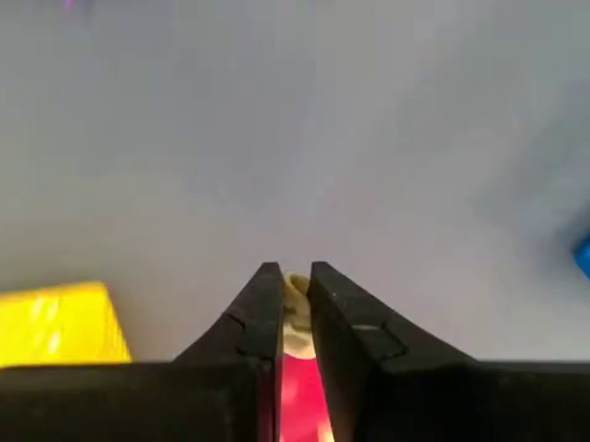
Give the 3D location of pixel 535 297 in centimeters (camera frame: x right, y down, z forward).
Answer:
(11.6, 3.7, 20.6)

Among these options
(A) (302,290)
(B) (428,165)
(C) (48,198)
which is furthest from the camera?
(B) (428,165)

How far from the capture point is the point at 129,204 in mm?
136

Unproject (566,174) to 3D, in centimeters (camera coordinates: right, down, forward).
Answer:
(10.8, -1.8, 17.0)

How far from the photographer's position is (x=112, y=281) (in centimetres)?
15.1

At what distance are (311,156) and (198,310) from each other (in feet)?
0.261

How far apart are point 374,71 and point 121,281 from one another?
0.119m

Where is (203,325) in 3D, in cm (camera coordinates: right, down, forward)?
(-4.0, 4.6, 17.1)

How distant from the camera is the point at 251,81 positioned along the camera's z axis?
0.410 ft

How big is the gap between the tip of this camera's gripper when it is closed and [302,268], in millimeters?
57

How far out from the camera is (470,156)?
156mm

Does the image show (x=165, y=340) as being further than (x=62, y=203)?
Yes

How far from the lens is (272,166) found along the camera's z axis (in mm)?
141

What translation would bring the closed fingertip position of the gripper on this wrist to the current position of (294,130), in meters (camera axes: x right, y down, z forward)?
(-0.001, -0.049, 0.027)

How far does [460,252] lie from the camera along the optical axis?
180mm

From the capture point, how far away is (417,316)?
0.195 metres

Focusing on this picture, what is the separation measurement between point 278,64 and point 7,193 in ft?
0.323

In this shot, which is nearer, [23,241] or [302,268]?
[23,241]

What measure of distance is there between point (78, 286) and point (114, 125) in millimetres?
66

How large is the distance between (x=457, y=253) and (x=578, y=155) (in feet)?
0.191

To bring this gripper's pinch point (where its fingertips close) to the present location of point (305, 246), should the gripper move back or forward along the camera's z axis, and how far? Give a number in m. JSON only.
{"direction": "forward", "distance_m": 0.052}

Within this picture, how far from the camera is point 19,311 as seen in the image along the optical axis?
0.140 metres

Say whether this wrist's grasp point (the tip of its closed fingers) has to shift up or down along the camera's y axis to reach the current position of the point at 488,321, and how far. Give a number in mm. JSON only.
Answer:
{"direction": "down", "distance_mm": 31}

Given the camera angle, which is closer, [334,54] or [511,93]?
[334,54]

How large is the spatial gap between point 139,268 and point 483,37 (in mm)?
144

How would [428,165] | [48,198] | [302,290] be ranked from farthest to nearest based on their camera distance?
[428,165] > [48,198] > [302,290]

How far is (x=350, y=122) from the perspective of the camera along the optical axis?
139 mm
